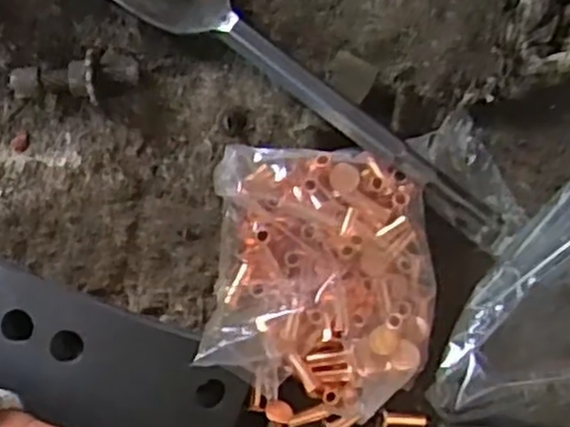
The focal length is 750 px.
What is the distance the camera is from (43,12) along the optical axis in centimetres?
38.9

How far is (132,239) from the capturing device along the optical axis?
391 millimetres

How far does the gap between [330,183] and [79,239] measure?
13.4 centimetres

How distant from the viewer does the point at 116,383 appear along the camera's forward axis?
359 mm

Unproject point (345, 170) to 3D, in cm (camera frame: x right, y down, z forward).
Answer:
(2.9, -2.1, 38.7)

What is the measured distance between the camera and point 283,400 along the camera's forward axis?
402mm

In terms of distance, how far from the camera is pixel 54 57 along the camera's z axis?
1.273ft

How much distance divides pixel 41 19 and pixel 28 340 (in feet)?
0.566

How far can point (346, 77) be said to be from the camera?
0.395m

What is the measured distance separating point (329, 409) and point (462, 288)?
0.094 m

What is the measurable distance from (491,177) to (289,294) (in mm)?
124

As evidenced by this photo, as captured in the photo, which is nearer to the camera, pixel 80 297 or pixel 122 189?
pixel 80 297

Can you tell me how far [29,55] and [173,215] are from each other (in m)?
0.116

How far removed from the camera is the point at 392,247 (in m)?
0.401

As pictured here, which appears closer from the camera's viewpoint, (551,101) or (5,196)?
(5,196)

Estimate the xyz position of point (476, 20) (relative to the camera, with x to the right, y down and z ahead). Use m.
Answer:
(0.097, -0.101, 0.419)

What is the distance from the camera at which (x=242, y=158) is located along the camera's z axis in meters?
0.378

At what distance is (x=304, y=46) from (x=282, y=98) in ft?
0.098

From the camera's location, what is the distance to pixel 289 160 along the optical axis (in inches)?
15.05

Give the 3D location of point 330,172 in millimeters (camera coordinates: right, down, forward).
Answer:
(22, -20, 388)
